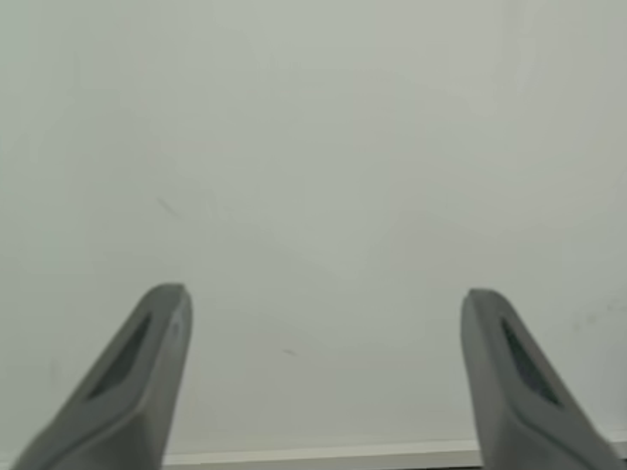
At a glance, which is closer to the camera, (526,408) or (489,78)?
(526,408)

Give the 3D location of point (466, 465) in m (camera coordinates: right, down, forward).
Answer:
(0.154, 0.235, 0.686)

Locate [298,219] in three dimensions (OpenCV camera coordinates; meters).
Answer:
(-0.015, -0.013, 0.615)

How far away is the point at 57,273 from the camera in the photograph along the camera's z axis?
2.280 feet

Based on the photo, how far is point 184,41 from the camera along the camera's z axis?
56.5cm

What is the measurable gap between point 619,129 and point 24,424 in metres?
0.706

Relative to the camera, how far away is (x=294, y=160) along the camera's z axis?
1.940 ft

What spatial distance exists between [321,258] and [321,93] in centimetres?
15.2

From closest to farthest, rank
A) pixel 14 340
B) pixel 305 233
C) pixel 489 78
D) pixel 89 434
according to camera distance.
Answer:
pixel 89 434 < pixel 489 78 < pixel 305 233 < pixel 14 340

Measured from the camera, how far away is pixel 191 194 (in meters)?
0.625

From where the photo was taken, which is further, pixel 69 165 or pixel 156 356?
pixel 69 165

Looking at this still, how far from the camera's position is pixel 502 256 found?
1.942 ft

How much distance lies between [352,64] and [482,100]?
0.105 m

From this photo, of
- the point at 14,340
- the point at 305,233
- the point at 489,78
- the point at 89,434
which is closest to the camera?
the point at 89,434

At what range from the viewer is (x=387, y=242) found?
1.993ft

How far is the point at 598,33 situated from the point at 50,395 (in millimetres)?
661

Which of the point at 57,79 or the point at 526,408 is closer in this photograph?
the point at 526,408

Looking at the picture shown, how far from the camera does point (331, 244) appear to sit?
621 mm

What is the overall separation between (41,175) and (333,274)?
0.938 feet

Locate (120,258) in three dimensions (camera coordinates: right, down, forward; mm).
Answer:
(-188, 24, 673)

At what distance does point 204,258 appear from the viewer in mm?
654

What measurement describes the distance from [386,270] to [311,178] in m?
0.108

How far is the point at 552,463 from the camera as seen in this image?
0.256 ft
